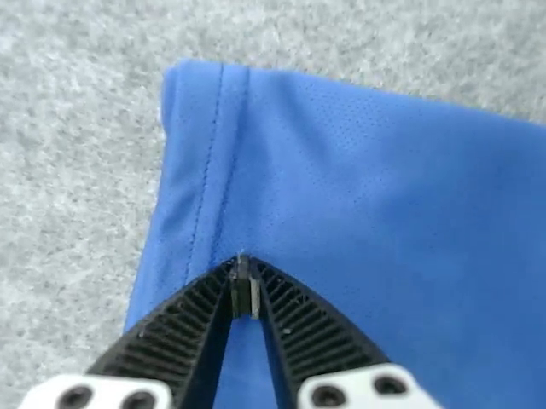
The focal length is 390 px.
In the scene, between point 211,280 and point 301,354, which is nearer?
point 301,354

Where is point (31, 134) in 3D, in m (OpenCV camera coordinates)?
(-0.076, -0.022, 0.128)

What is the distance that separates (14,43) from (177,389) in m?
0.12

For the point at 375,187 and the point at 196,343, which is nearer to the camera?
the point at 196,343

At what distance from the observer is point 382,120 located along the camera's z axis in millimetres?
118

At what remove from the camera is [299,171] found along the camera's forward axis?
0.398 ft

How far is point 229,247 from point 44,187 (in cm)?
6.4

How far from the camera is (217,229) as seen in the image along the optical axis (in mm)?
122

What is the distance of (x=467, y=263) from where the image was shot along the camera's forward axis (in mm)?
121

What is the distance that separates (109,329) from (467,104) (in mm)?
139

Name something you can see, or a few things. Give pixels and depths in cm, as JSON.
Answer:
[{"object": "blue shirt", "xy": [384, 187], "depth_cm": 12.1}]

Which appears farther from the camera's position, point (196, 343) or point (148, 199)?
point (148, 199)

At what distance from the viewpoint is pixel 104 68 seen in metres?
0.13

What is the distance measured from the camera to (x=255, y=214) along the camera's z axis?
0.12 metres

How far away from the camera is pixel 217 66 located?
11.6 centimetres

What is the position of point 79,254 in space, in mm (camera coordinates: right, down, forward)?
(-61, 18, 130)

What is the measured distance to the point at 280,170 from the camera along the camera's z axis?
12.2 cm

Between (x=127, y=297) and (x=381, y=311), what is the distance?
0.274ft
